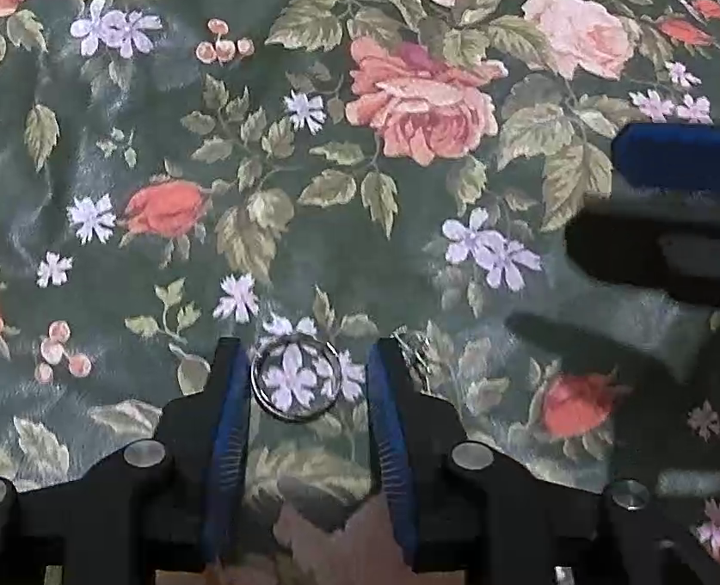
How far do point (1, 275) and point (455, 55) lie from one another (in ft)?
0.54

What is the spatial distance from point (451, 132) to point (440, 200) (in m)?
0.03

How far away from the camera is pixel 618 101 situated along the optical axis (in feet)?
0.50

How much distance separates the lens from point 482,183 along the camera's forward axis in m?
0.15

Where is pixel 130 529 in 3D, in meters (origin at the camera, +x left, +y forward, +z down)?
(0.030, 0.062, 0.033)

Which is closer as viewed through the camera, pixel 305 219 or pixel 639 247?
pixel 639 247

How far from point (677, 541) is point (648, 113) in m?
0.14

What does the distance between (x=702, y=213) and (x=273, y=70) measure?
0.431ft

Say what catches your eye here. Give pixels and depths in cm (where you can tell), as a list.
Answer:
- silver ring (294, 381)
- bedspread (224, 81): 15.0 cm

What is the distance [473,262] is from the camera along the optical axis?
146mm

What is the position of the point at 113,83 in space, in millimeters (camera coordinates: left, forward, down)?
(73, 136, -61)

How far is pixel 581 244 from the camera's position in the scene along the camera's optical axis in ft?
0.33

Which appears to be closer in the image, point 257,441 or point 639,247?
point 639,247

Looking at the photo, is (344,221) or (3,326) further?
(344,221)

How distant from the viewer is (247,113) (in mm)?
154

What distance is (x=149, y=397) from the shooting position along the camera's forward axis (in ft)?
0.37

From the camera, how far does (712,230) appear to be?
8.0 cm

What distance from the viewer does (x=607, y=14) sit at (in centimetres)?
16.6
